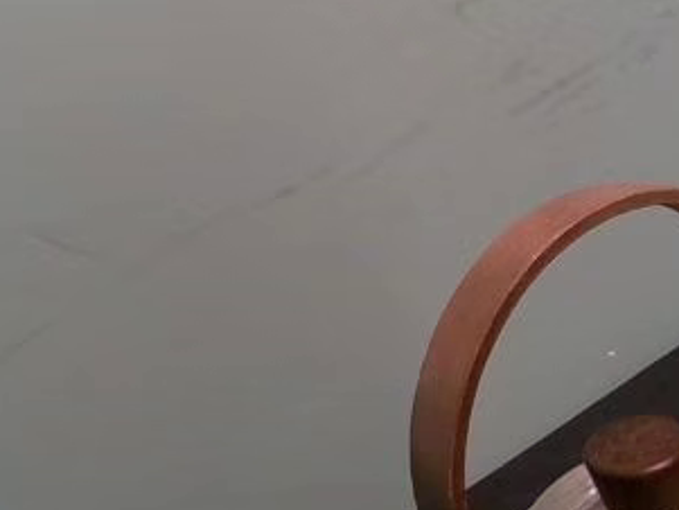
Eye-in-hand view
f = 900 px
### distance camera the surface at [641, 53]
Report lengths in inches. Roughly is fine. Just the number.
18

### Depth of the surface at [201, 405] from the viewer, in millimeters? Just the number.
430

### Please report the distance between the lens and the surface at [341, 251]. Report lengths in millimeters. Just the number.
429

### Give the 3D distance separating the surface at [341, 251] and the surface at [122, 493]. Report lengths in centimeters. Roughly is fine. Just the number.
16

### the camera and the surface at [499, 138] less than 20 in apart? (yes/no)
Yes

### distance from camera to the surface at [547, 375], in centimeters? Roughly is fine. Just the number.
48

